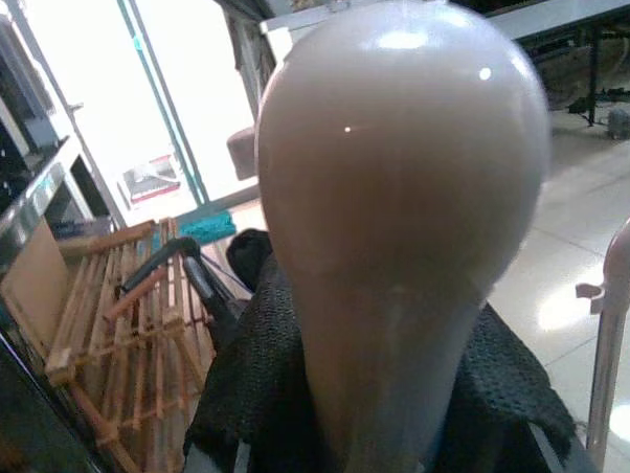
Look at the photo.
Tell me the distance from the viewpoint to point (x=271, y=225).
0.06 metres
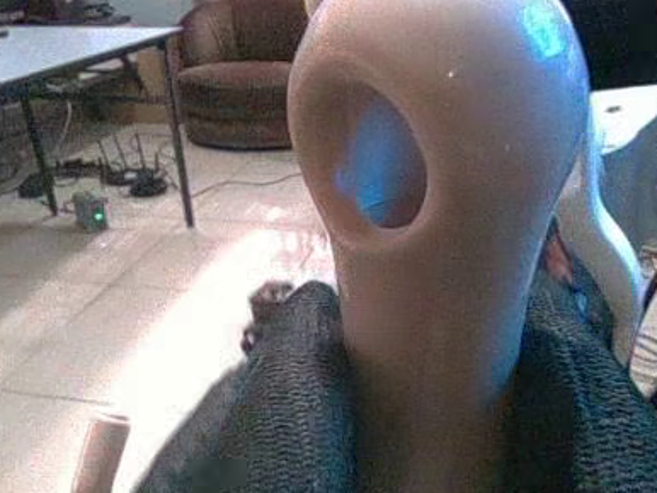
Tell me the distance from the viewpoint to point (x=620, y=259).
0.14 metres
